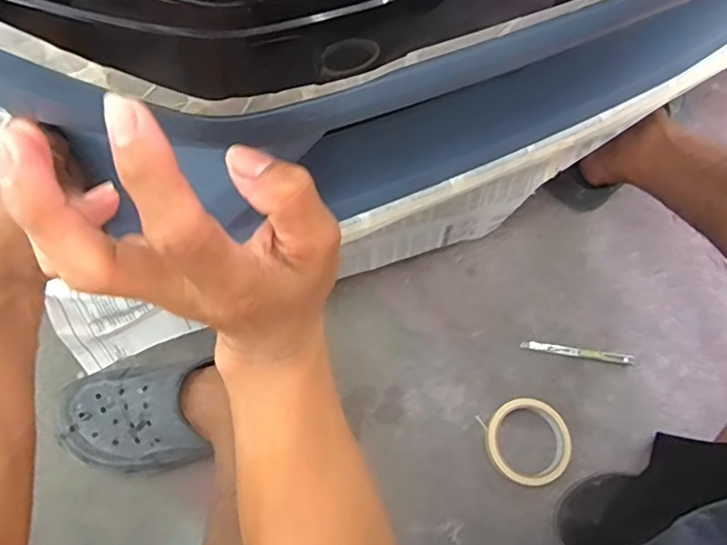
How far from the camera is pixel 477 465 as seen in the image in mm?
650

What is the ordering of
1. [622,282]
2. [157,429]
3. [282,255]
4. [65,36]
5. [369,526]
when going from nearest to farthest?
1. [282,255]
2. [65,36]
3. [369,526]
4. [157,429]
5. [622,282]

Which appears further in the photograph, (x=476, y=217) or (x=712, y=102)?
(x=712, y=102)

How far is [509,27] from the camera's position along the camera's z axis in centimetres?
36.7

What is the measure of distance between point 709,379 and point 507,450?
0.944 ft

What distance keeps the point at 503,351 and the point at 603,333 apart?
0.137m

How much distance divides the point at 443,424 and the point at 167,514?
0.331 m

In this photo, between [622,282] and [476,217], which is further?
[622,282]

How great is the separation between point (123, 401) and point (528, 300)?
1.664ft

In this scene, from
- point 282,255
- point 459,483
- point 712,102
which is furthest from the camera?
point 712,102

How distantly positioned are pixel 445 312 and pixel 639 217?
31.8 centimetres

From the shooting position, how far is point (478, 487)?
64.3 cm

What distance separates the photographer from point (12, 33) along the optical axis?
252 millimetres

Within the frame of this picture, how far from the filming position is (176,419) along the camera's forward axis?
556 millimetres

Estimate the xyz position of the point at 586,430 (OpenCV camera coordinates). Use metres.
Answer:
(0.272, 0.193, 0.670)

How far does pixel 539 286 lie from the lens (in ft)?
2.421

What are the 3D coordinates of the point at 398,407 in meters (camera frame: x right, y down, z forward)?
(0.042, 0.165, 0.669)

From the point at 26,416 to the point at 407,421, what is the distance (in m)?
0.411

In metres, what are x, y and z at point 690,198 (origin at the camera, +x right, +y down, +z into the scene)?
(0.380, -0.086, 0.636)

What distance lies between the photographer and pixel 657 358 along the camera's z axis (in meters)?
0.712

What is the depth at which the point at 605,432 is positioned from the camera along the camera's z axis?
2.200 feet

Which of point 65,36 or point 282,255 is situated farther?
point 65,36

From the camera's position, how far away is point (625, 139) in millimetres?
708
